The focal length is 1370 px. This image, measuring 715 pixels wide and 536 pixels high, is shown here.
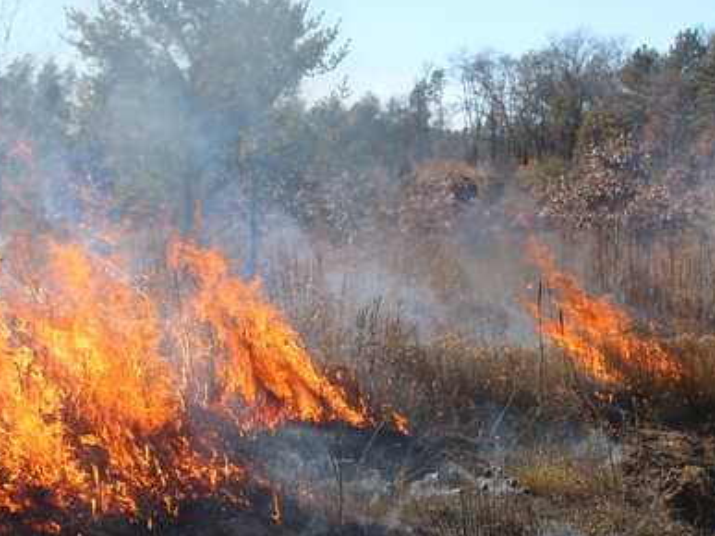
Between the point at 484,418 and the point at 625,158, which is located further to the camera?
the point at 625,158

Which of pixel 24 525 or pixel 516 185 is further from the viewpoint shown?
pixel 516 185

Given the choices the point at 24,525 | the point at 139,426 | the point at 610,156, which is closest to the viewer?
the point at 24,525

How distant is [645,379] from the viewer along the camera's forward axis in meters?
16.1

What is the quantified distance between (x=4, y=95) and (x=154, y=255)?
24.5ft

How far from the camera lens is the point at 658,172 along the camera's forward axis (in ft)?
86.5

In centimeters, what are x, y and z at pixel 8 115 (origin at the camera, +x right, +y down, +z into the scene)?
(-523, -228, 2036)

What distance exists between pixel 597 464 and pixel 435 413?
221 centimetres

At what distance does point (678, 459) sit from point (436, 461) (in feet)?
8.54

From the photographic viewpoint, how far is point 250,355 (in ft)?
41.9

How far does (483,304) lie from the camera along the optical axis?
19.6m

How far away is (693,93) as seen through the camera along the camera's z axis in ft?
150

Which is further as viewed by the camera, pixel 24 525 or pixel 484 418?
pixel 484 418

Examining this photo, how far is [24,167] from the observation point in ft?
58.9

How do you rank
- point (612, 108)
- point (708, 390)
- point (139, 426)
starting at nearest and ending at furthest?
point (139, 426)
point (708, 390)
point (612, 108)

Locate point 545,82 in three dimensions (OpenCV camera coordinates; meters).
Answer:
(7.56, -7.46, 56.30)

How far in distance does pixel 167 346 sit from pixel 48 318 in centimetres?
192

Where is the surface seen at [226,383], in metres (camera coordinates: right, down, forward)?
(-1.22, 1.07, 12.56)

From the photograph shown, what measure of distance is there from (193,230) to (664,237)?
287 inches

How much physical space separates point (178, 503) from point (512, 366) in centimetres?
647

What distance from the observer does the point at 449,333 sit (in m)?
16.7

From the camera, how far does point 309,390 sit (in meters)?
13.0

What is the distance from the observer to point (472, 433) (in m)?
14.0
